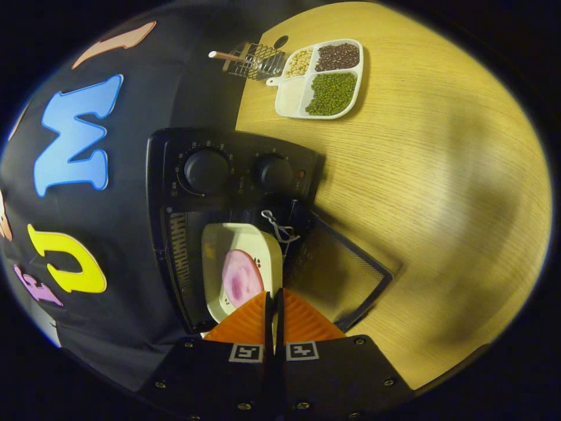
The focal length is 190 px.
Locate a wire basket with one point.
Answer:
(254,58)

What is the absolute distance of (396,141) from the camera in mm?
147

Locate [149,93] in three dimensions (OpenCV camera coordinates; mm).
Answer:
(-305, -323, 286)

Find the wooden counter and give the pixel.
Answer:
[450,193]

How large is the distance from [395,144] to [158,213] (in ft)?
0.755

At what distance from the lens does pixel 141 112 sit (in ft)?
0.985

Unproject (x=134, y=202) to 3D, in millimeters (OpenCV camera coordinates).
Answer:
(-377, -28, 386)

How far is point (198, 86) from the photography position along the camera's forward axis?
0.344m

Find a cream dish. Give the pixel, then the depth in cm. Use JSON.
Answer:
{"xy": [239, 245], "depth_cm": 18.4}

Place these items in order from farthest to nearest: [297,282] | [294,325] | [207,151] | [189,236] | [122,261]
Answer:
[122,261] → [297,282] → [189,236] → [207,151] → [294,325]

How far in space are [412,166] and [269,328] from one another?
18.1 cm

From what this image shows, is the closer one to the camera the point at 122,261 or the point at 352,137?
the point at 352,137

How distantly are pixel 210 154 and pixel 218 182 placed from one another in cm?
2.8

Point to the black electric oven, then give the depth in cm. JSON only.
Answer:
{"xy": [222, 175], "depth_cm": 14.9}

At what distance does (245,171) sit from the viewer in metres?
0.168

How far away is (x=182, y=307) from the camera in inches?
8.10

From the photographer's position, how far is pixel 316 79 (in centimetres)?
19.6

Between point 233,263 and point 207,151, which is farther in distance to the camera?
point 233,263

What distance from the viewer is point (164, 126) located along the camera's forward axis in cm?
35.2

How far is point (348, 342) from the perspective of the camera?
0.061m

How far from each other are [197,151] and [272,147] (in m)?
0.072
